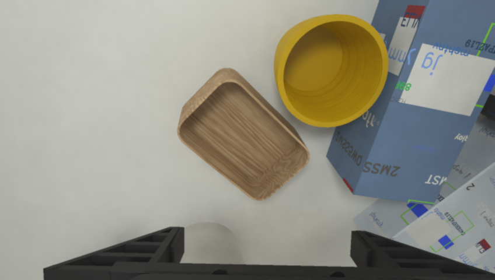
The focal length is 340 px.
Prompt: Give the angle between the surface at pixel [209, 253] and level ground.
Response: 86 deg

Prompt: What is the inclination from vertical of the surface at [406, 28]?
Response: 0 deg

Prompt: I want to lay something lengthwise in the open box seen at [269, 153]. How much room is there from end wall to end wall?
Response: 11 centimeters

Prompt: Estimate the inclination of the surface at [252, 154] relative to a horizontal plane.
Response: 0 deg

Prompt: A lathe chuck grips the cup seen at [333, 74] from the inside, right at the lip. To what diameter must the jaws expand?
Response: 8 centimeters

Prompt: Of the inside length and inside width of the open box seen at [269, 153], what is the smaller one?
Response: 7 centimeters

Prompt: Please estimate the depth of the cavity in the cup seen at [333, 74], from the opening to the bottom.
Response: 6 centimeters

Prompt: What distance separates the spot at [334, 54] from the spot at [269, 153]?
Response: 12 centimeters

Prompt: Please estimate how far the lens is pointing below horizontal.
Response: 65 deg

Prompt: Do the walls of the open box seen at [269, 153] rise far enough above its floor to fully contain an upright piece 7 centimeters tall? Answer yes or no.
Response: no

